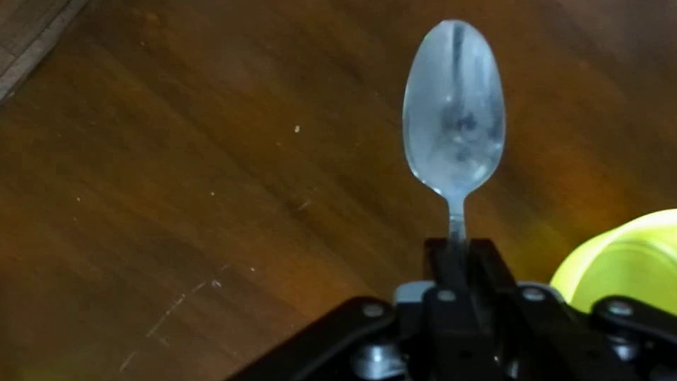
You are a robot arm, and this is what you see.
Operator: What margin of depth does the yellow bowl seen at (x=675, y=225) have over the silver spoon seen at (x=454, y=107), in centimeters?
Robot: ~8.0cm
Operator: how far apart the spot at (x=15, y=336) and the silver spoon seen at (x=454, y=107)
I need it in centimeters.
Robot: ~23.8cm
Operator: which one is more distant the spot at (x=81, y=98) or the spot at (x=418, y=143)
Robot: the spot at (x=81, y=98)
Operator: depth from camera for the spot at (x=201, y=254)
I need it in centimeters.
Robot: ~26.7cm
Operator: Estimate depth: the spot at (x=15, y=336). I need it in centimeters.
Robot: ~26.1cm
